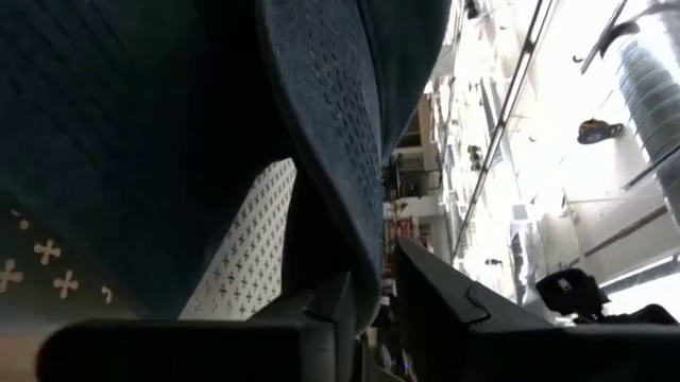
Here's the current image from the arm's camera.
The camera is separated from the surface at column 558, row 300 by 0.43 meters.
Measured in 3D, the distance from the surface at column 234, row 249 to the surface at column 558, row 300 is 0.42 meters.
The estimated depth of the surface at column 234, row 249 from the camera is 0.20 meters.
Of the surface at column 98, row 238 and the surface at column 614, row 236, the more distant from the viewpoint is the surface at column 614, row 236.
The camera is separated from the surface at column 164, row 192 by 0.10 meters.
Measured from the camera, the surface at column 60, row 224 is 0.08 meters away.
